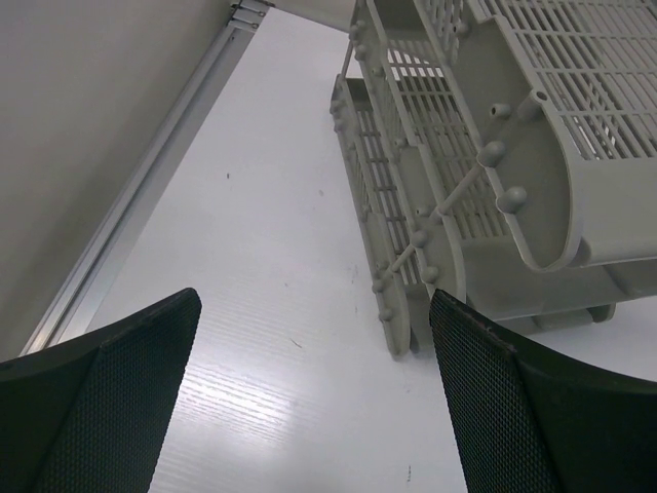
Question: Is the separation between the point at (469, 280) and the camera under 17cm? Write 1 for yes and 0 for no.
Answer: 0

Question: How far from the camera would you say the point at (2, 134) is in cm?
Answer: about 27.3cm

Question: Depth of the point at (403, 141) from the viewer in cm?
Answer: about 31.4cm

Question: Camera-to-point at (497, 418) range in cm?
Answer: about 8.2cm

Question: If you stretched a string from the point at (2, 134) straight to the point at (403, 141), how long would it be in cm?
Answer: about 28.4cm

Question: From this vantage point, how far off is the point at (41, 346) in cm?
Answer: about 33.6cm

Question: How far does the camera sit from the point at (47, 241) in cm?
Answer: about 35.8cm

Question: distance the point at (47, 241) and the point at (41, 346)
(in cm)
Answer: about 9.2cm

